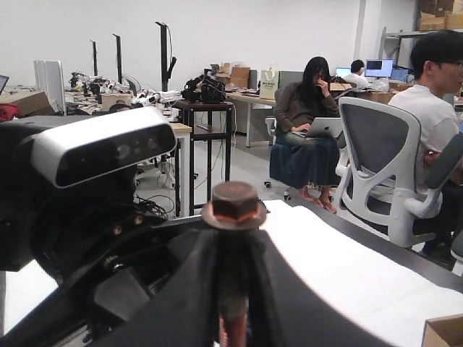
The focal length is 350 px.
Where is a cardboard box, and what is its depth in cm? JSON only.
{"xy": [108, 99], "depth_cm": 201.0}
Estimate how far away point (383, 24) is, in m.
6.399
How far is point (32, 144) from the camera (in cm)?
19.8
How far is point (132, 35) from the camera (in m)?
4.608
